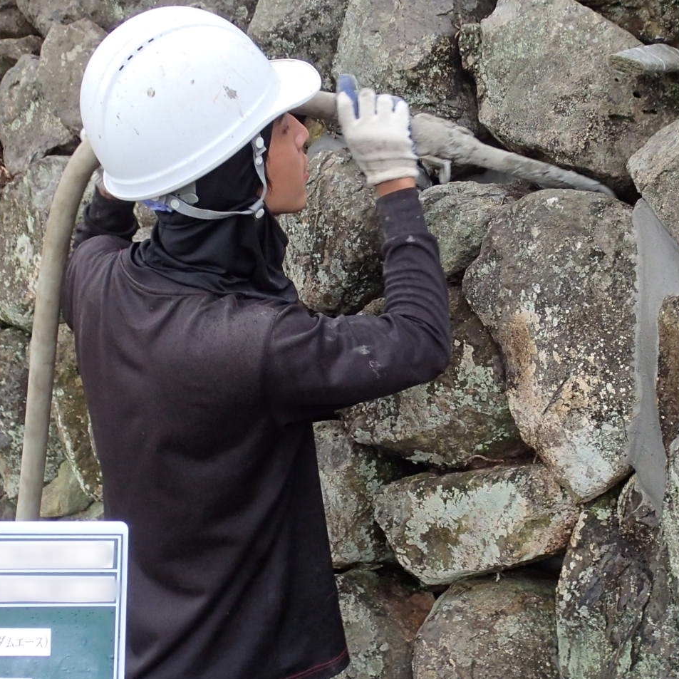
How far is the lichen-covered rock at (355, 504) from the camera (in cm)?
224.2
